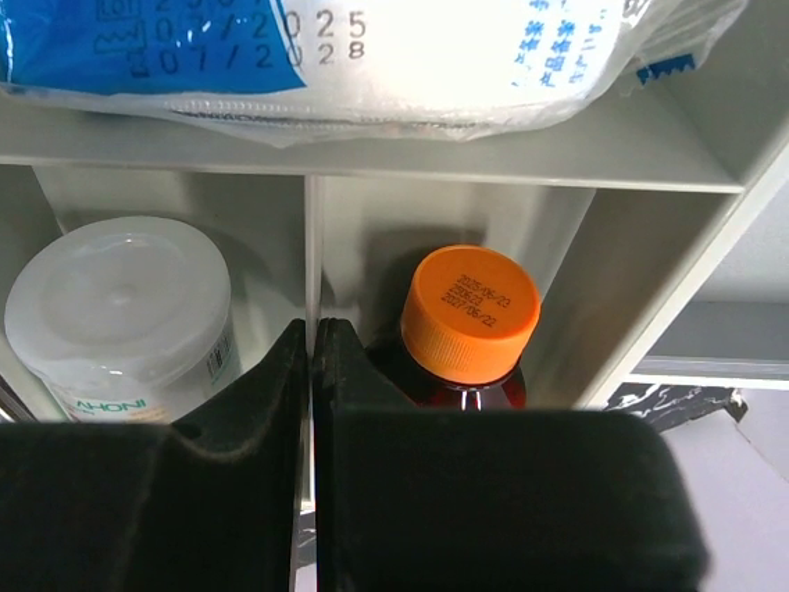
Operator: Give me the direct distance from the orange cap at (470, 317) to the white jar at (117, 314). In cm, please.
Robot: Approximately 7.3 centimeters.
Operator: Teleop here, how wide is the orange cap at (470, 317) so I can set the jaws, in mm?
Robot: Roughly 27 millimeters.
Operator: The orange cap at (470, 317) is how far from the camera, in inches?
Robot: Estimated at 4.5 inches.
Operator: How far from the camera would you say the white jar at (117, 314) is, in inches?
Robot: Somewhere near 4.4 inches.
